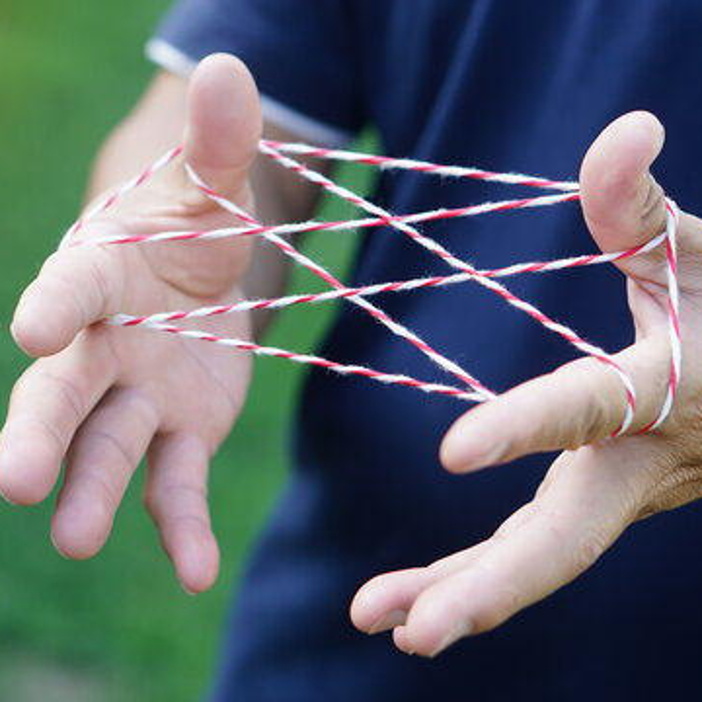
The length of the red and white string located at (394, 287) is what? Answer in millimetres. ~240 millimetres
